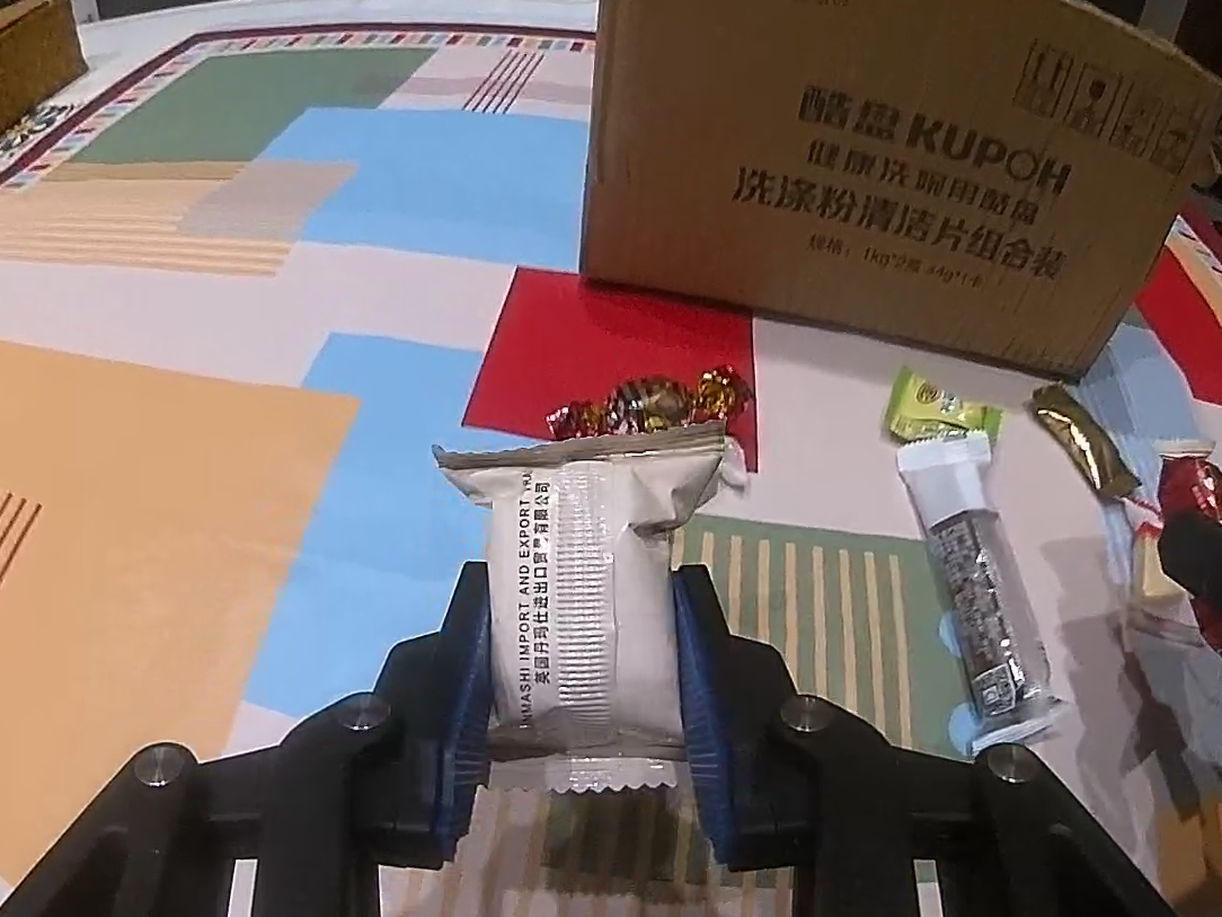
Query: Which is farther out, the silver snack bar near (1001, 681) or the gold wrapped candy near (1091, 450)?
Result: The gold wrapped candy.
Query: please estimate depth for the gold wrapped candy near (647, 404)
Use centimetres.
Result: ~20.9 cm.
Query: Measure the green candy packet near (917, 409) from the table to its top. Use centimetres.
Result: ~1.6 cm.
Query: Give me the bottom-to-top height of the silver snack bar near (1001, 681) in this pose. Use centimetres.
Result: ~1.7 cm.
